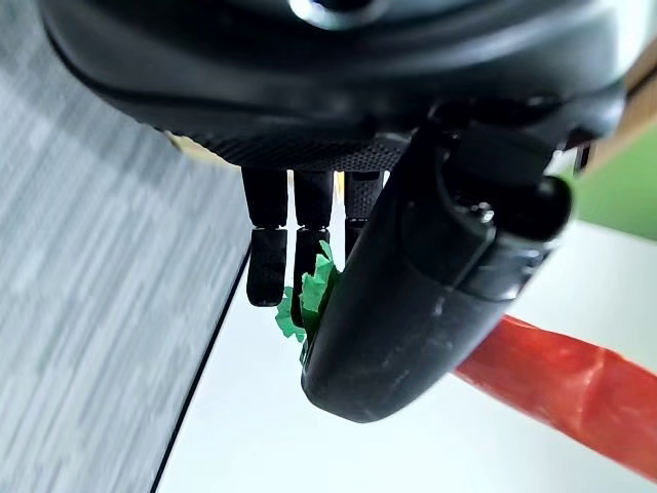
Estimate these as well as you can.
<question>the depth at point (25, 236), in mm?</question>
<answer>Point (25, 236) sits about 717 mm away.</answer>
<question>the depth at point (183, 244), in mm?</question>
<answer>Point (183, 244) sits about 1271 mm away.</answer>
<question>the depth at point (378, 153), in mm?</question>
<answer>Point (378, 153) sits about 74 mm away.</answer>
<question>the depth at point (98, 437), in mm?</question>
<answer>Point (98, 437) sits about 1119 mm away.</answer>
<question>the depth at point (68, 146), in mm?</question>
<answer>Point (68, 146) sits about 749 mm away.</answer>
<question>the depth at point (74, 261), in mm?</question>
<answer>Point (74, 261) sits about 850 mm away.</answer>
